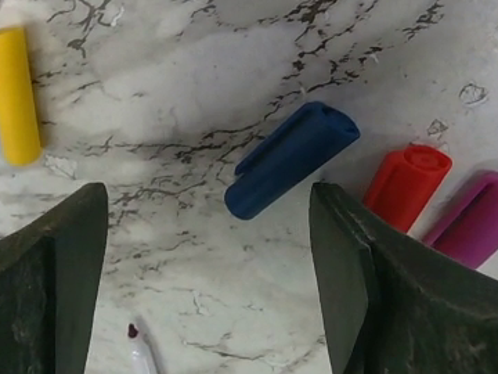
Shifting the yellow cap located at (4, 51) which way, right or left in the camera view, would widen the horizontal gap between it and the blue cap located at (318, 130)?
left
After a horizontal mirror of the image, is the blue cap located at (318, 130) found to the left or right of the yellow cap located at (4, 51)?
left
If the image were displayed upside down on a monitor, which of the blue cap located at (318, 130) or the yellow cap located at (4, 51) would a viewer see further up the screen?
the blue cap
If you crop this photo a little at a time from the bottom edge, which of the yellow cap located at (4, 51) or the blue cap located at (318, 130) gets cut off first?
the blue cap
